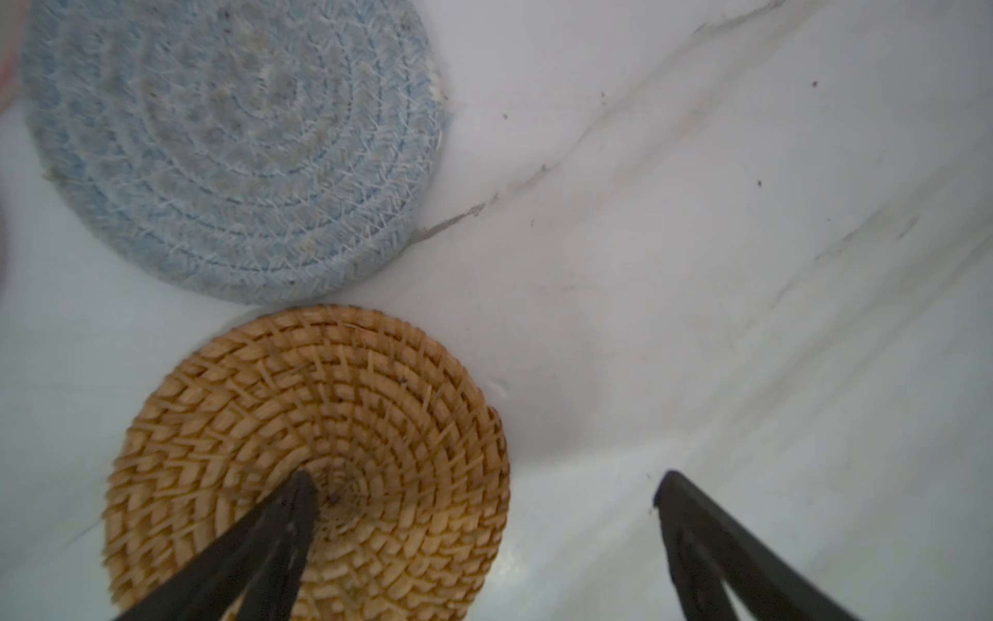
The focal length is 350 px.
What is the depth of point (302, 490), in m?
0.09
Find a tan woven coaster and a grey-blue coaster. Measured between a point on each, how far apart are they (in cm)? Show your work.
Tan woven coaster: at (329, 391), depth ≈ 9.9 cm
Grey-blue coaster: at (236, 130), depth ≈ 9.4 cm
Gap in the image plane ≈ 7.1 cm
Depth gap = 9.9 - 9.4 = 0.5 cm
Straight-line distance = √(gap in the image plane² + depth gap²) = √(7.1² + 0.5²) = 7.1 cm
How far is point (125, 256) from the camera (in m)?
0.09
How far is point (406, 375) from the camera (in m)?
0.10
